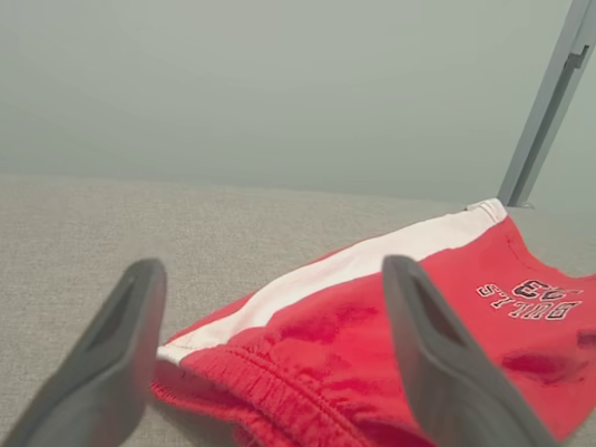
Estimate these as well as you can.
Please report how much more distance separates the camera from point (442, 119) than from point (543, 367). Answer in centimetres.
55.2 cm
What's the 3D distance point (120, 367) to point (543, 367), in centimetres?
23.7 cm
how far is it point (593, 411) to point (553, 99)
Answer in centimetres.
66.4 cm
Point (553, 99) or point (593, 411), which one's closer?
point (593, 411)
